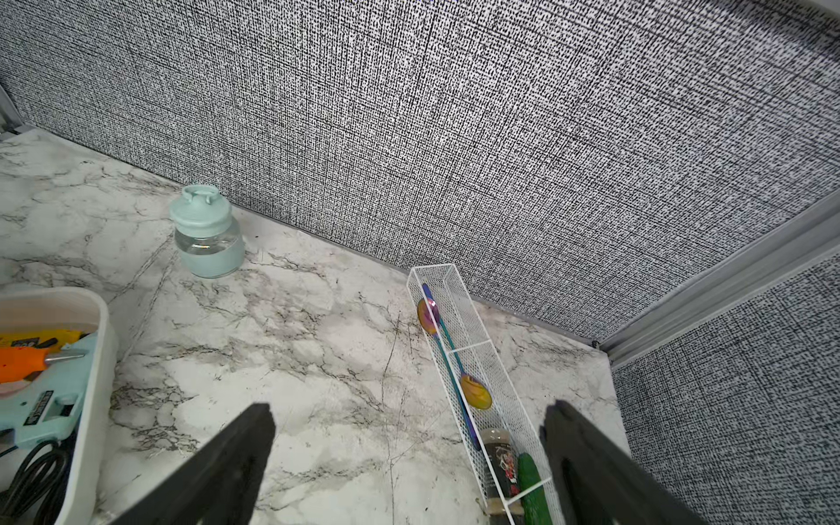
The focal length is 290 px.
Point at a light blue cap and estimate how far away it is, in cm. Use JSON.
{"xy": [199, 210], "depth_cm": 37.8}
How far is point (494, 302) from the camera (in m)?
0.587
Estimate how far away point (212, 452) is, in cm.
7.2
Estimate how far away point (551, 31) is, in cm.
31.1
